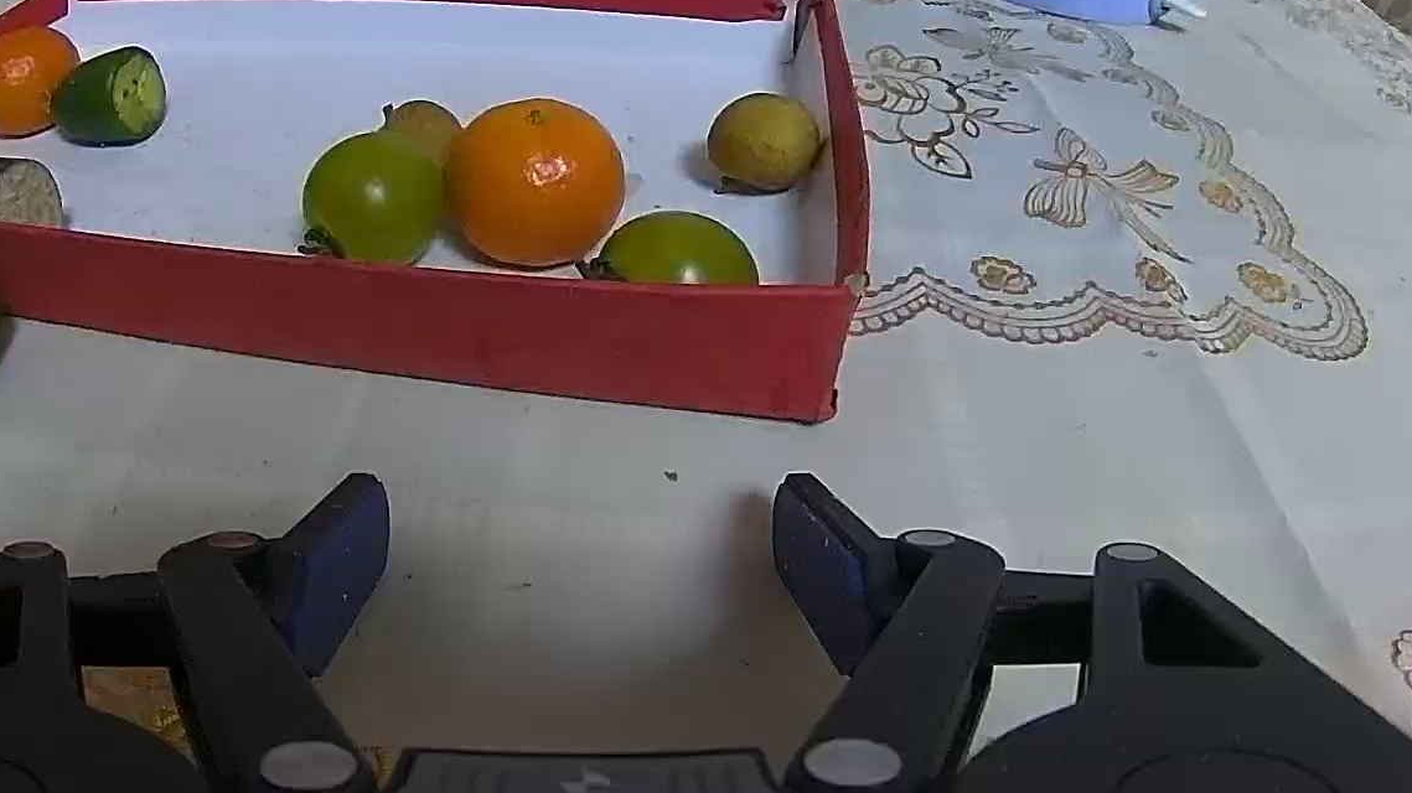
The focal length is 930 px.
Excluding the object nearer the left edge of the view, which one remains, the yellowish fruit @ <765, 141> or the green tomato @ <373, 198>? the yellowish fruit
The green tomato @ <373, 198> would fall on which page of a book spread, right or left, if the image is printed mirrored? right
